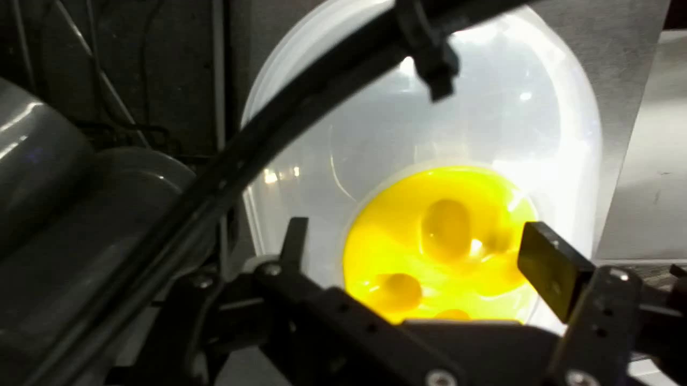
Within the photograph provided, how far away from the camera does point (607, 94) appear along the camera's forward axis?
0.266 m

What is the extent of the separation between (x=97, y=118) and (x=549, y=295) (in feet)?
0.795

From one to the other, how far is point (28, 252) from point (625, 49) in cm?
34.2

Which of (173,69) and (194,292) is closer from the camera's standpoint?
(194,292)

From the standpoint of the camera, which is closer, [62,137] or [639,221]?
[62,137]

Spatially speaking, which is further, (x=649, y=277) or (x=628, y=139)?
(x=649, y=277)

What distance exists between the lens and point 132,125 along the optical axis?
226 mm

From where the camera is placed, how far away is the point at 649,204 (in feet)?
4.279

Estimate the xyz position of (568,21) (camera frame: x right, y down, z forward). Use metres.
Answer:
(0.143, -0.109, 0.250)

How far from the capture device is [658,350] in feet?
0.377

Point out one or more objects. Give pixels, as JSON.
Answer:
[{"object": "lid", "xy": [499, 107]}]

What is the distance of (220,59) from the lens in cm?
22.3

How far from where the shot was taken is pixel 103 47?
0.217m

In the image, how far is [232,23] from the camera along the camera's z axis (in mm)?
238

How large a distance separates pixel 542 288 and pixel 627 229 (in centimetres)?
149.2

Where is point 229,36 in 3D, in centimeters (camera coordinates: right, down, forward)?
(-7.0, -9.5, 23.9)

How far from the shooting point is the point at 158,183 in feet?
0.682

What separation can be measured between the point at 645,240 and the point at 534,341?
5.289 feet
